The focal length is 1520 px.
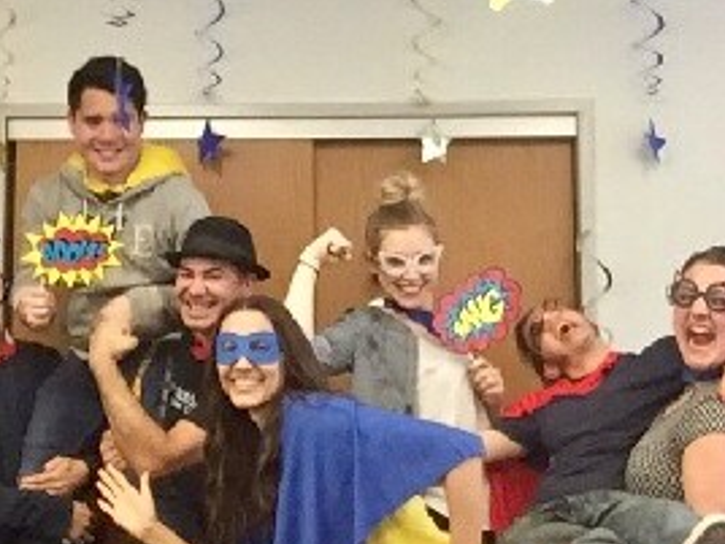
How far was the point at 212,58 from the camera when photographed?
13.9ft

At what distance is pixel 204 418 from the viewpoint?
3055 millimetres

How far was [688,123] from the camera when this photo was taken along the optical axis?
427 cm

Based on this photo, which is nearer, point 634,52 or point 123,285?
point 123,285

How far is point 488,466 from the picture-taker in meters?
3.43

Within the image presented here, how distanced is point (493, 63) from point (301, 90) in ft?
1.78

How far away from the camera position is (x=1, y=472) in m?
3.52

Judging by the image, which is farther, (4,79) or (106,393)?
(4,79)

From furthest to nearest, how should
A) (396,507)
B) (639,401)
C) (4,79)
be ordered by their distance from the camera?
(4,79) → (639,401) → (396,507)

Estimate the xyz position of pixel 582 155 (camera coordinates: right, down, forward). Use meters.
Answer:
(0.61, -0.32, 4.24)

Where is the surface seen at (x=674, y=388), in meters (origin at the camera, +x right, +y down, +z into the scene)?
(0.62, 0.23, 3.05)

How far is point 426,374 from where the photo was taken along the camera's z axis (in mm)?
3424

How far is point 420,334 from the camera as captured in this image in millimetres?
3435

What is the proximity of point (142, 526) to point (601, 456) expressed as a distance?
93cm

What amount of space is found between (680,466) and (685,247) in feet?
4.96

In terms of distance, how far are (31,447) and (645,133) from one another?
1905 millimetres

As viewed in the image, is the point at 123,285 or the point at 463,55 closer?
the point at 123,285

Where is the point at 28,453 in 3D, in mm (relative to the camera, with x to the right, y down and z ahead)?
(-769, 417, 3476)

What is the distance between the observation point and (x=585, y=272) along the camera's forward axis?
4.20m

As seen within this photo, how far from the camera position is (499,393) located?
11.5ft

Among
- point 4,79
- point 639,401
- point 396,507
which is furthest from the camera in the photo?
point 4,79

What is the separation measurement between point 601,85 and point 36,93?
1.59 meters

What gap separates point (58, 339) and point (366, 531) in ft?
5.59
